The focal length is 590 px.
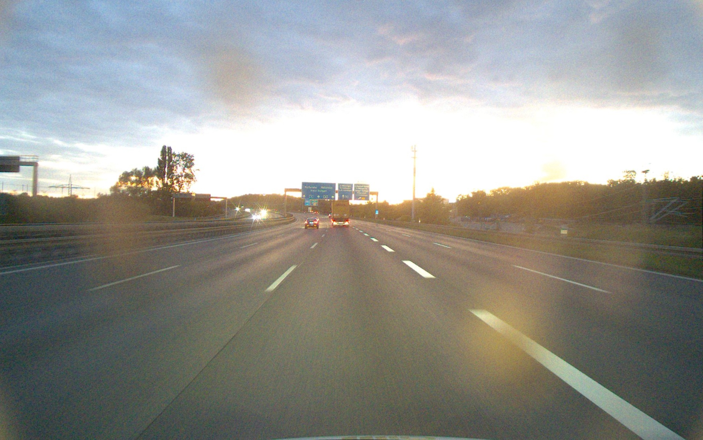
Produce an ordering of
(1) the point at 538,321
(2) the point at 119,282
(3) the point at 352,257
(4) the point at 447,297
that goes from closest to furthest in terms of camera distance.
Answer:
(1) the point at 538,321 < (4) the point at 447,297 < (2) the point at 119,282 < (3) the point at 352,257

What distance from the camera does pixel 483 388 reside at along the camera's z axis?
535cm

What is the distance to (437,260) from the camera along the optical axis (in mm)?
20551

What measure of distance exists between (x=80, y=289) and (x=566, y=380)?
10.2 metres

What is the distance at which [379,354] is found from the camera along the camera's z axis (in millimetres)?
6610

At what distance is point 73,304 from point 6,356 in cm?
414

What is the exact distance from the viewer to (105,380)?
18.0 feet

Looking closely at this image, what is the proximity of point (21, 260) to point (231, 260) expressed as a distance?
23.5 ft

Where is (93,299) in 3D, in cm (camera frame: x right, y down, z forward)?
(-490, 147, 1097)

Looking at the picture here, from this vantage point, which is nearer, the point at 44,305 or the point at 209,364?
the point at 209,364

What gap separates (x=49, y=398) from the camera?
4.96 m

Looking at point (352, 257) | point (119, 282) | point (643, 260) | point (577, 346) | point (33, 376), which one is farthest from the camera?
point (352, 257)

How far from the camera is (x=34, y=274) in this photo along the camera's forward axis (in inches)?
617

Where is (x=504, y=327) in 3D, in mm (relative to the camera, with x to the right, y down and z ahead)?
(2060, 1473, 8267)

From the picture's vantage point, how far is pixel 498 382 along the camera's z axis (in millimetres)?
5469

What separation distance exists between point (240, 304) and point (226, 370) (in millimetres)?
4506

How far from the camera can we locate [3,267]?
17744mm

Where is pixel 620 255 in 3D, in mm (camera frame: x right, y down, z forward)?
(9329, 1319, 20988)

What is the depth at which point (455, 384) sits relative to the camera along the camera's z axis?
545 cm

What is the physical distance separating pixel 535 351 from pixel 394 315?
9.25 ft

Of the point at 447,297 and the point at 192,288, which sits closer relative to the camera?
the point at 447,297

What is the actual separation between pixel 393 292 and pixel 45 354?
22.5ft

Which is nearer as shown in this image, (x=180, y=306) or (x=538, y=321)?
(x=538, y=321)
